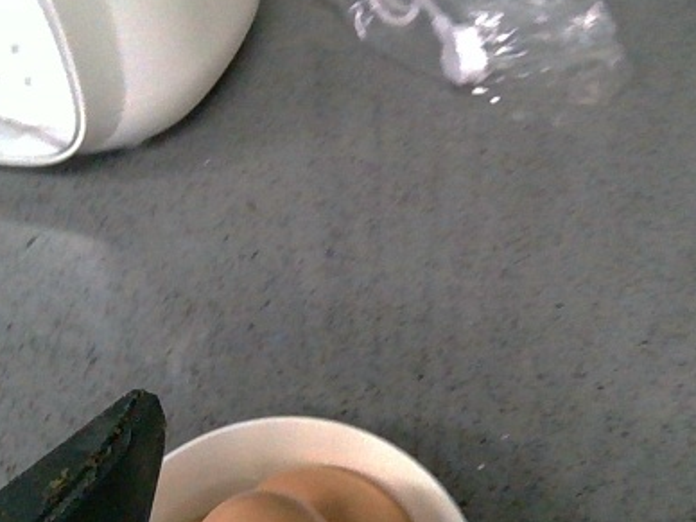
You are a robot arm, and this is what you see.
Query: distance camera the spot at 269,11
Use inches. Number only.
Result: 19.3
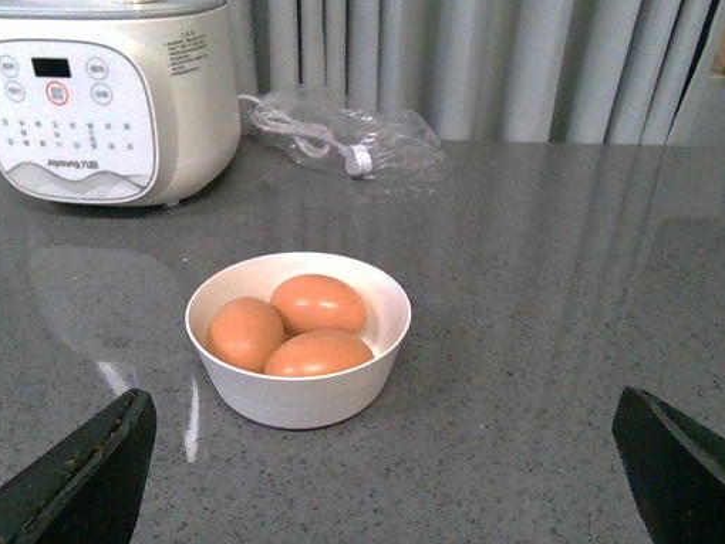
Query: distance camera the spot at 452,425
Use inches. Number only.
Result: 11.7
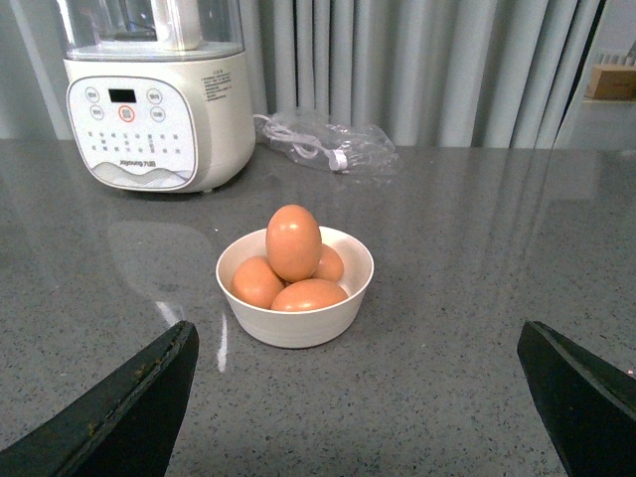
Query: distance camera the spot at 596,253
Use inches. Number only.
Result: 15.9
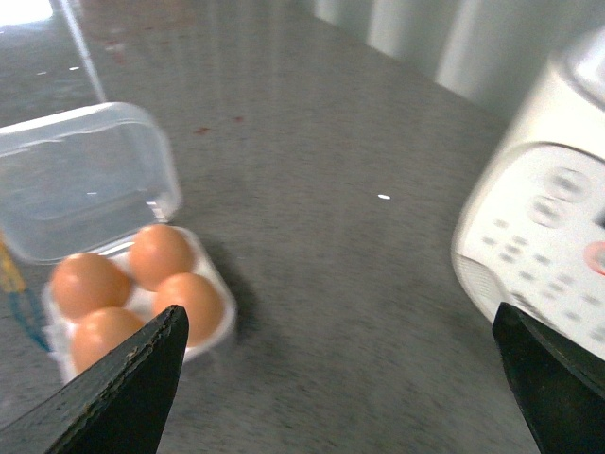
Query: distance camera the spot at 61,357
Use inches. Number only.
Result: 8.5
